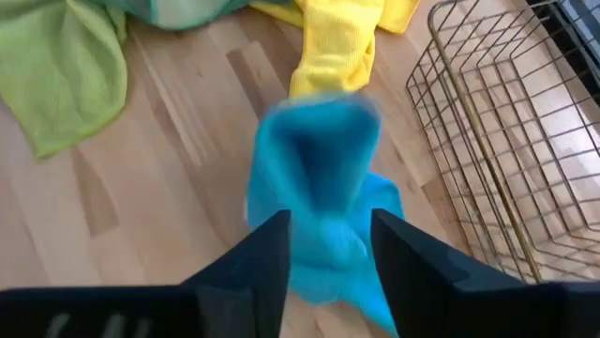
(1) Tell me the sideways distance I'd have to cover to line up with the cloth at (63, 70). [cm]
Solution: Left 27.8 cm.
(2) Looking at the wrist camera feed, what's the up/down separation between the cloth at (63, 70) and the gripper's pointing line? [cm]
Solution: Up 4.1 cm.
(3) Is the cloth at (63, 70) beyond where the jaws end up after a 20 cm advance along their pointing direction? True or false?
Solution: True.
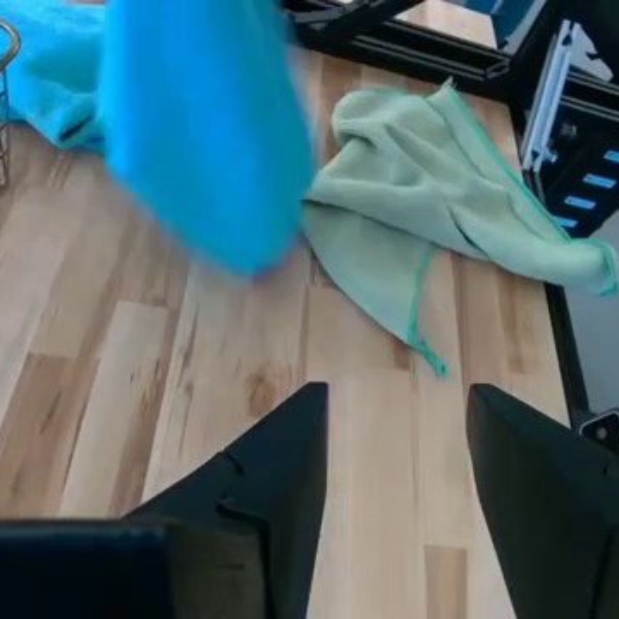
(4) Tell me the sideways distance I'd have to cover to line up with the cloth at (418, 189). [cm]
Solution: Right 4.2 cm.
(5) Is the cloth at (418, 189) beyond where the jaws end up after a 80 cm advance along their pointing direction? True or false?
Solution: False.
